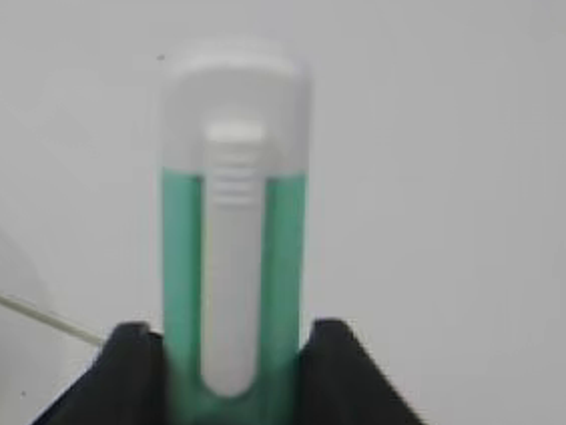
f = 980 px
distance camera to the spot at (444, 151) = 16.3 inches.
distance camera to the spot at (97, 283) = 13.4 inches.
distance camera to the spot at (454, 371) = 12.5 inches.
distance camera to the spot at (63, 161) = 15.6 inches.
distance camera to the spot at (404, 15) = 20.1 inches.
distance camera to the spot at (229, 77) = 3.6 inches.
